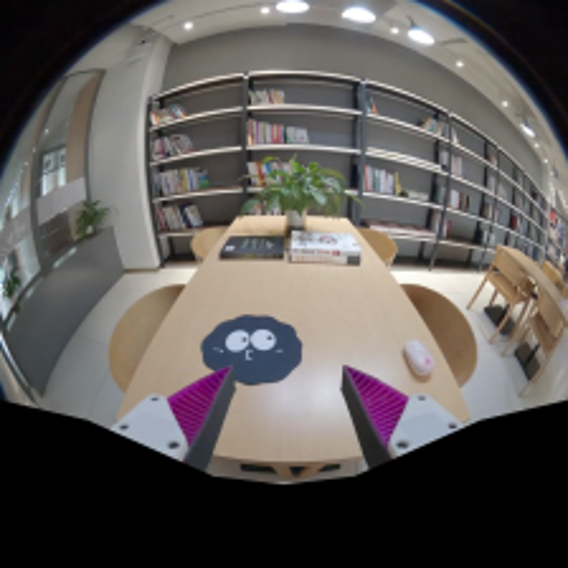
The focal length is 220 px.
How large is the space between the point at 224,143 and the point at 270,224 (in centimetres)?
150.4

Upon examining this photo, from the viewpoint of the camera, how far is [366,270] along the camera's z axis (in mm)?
768

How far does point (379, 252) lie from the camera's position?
117.2cm

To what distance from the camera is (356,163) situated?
2002mm

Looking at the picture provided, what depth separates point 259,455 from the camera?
26.3 centimetres

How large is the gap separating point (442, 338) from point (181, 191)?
8.273 ft

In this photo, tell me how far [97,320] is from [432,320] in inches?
101.78

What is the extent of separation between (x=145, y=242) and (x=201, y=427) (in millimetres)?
2677

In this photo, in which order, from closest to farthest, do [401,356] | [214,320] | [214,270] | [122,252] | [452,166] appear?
[401,356]
[214,320]
[214,270]
[452,166]
[122,252]

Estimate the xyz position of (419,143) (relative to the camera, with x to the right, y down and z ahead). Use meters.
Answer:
(1.587, -1.645, 1.823)

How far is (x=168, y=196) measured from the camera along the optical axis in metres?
2.04

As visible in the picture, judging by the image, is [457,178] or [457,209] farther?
[457,209]

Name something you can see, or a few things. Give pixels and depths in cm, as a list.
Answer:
- light wooden table (343, 318): 54.6 cm
- green plant (300, 183): 86.3 cm
- white mouse (419, 361): 37.4 cm

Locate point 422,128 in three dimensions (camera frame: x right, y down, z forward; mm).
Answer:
(1506, -1698, 1576)

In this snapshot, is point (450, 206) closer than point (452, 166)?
No

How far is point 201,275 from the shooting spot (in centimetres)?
73.2

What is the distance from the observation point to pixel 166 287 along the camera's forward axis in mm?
706

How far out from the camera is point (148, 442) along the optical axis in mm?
57
